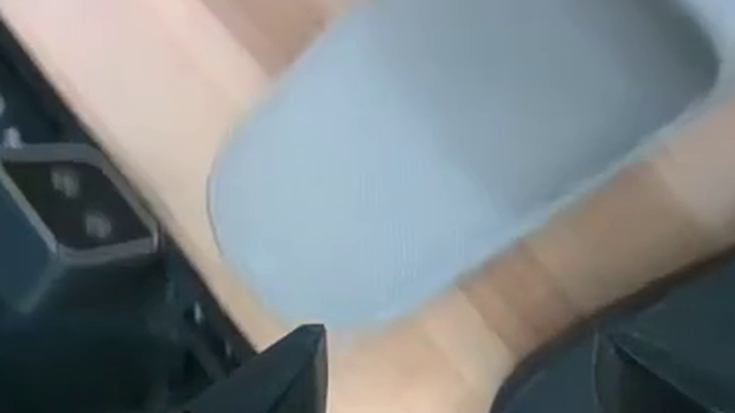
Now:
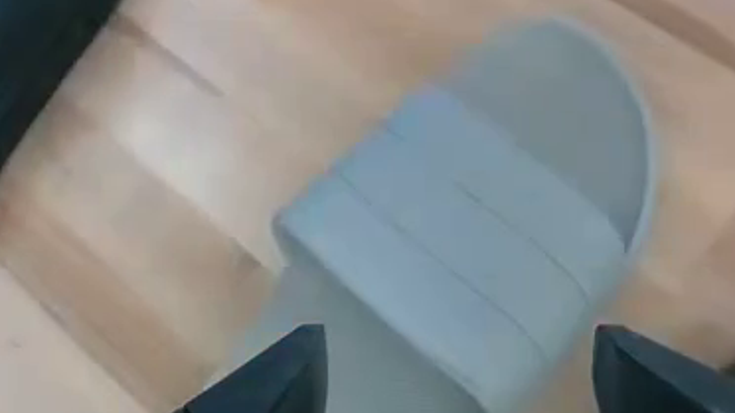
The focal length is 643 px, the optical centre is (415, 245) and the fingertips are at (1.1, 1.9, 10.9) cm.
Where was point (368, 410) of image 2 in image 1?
[540, 70]
